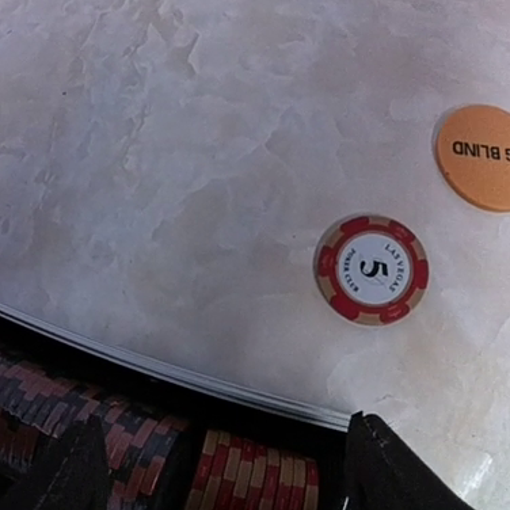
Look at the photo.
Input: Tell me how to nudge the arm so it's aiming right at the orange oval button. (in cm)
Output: right by 10.7 centimetres, up by 3.0 centimetres
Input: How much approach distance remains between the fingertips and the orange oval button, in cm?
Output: approximately 9.8 centimetres
